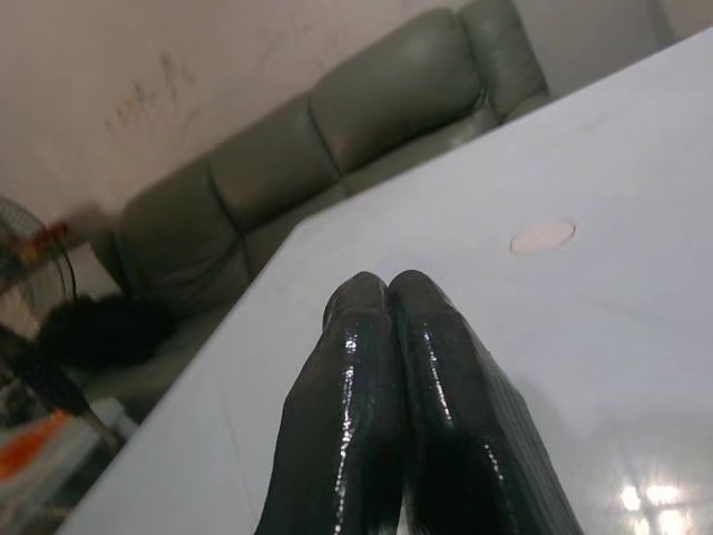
Does pixel (510, 318) appear closer to the camera than pixel (572, 347) in this picture?
A) Yes
B) No

B

How far back from the lens is pixel (535, 213)?
A) 15 inches
B) 28 inches

A

Work out how far pixel (505, 220) is from the camera's viewpoint.
A) 16 inches
B) 32 inches

A

Checking: how far is pixel (595, 425) from my camera right now?
A) 28 inches
B) 8 inches
C) 12 inches
D) 18 inches

B

